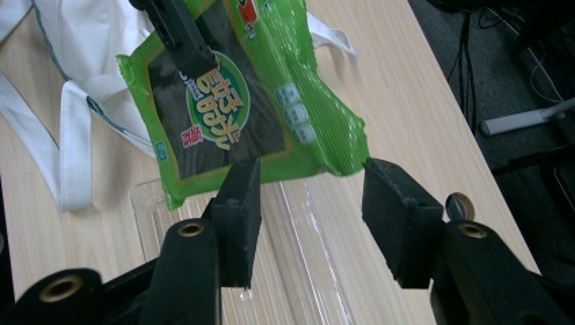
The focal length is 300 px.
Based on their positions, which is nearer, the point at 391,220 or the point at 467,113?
the point at 391,220

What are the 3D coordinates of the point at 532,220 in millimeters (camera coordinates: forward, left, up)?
(1202, -1008, -238)

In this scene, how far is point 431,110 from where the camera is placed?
0.451 meters

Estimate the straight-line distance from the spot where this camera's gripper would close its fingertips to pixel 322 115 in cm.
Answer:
3.9

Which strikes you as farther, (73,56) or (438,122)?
(438,122)

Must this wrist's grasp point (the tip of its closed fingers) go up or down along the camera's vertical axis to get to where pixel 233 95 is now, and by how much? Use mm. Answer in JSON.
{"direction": "up", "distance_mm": 43}

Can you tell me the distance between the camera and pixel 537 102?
138.9cm

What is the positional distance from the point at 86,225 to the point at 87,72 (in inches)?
6.39

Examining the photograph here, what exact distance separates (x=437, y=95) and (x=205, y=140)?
415 millimetres

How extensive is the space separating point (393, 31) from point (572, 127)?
148.1 centimetres

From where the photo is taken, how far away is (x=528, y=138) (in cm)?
131.1

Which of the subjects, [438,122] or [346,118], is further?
[438,122]

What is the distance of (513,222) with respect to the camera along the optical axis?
42.7 cm

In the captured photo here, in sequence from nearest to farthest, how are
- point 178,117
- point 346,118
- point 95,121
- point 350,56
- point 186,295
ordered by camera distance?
point 186,295, point 346,118, point 178,117, point 95,121, point 350,56

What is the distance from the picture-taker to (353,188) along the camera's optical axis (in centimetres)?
38.2

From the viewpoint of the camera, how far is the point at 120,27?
33.9 centimetres

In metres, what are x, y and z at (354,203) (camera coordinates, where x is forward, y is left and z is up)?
(0.376, -0.086, -0.053)

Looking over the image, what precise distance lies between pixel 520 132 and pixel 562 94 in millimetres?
391

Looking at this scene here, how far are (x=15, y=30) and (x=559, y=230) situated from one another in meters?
1.733

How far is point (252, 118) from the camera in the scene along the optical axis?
0.155 m

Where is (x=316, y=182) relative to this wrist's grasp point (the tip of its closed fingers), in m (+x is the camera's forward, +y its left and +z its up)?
(0.260, -0.028, -0.019)

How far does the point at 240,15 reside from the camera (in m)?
0.142

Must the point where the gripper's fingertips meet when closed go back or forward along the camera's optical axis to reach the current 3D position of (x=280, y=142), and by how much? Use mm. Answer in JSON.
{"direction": "forward", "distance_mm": 37}

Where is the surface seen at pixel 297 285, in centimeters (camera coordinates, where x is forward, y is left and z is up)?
(33.1, -1.2, -13.9)

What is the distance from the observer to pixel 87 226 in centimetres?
30.1

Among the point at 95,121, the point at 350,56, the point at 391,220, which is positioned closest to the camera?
the point at 391,220

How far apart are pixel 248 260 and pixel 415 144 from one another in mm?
403
